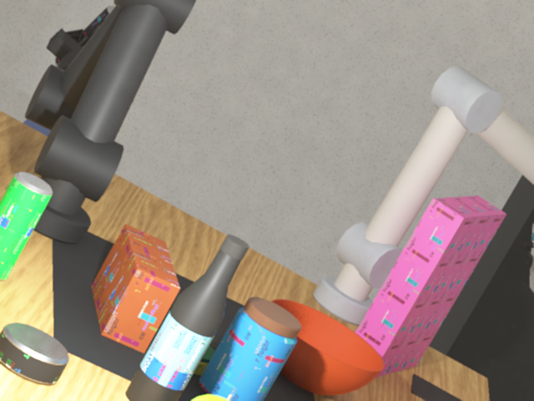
[request] Tell me if the jar at pixel 251,352 is nearer to the camera than 1 metre.
(a) Yes (b) No
[reply] (b)
[request] I'd like to know the distance between the box at pixel 134,288 and the bottle at pixel 188,329.
(a) 0.1 metres (b) 0.2 metres
[reply] (b)
[request] How far off is point 391,338 from the jar at pixel 251,352?
(a) 0.5 metres (b) 0.3 metres
[reply] (a)
[request] Depth of point 248,339 from the viewer?
(a) 5.0 metres (b) 2.6 metres
[reply] (b)
